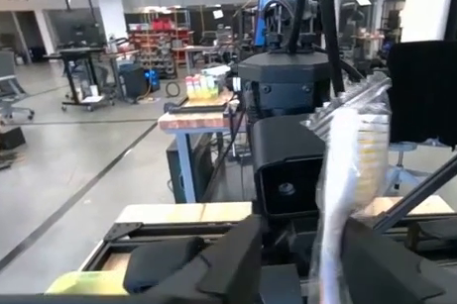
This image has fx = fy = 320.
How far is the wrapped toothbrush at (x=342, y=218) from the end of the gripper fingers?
0.6 inches, roughly.
